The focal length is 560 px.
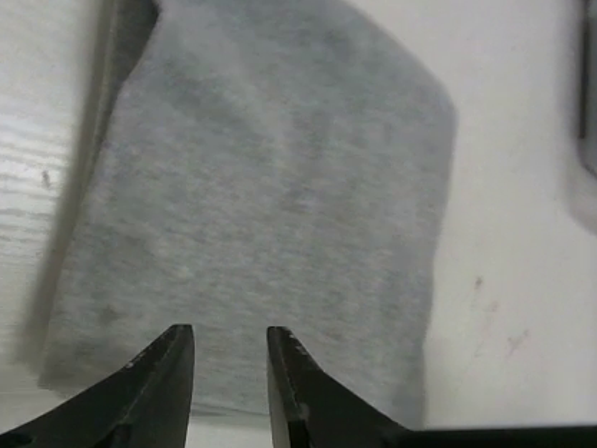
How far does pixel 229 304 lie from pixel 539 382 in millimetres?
369

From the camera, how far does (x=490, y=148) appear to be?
1.322 ft

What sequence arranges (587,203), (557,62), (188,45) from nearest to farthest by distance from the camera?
(188,45)
(557,62)
(587,203)

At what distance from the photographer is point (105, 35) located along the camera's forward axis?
17.4 centimetres

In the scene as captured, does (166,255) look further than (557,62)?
No

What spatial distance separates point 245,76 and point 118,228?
3.08 inches

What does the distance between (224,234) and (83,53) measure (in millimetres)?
73

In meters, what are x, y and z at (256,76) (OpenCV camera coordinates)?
(-0.016, -0.055, 0.214)

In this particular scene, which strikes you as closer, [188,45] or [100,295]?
[100,295]

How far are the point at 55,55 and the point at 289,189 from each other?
99mm

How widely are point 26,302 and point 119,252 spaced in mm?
31

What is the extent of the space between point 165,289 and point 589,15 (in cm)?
56.4

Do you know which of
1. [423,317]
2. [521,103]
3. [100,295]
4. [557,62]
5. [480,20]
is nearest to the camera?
[100,295]

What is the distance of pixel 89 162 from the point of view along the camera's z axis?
6.56 inches

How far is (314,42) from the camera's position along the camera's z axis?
23.8cm

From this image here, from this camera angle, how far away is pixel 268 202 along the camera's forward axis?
8.48 inches

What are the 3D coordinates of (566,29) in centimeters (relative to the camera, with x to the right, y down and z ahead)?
(23.9, -17.3, 54.2)

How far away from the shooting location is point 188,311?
184mm

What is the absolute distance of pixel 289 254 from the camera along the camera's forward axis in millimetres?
223

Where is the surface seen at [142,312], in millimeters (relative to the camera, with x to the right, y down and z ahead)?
(-49, 28, 170)

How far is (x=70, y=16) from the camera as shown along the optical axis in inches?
6.50

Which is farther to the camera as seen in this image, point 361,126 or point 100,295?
point 361,126

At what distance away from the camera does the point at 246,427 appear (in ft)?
0.696
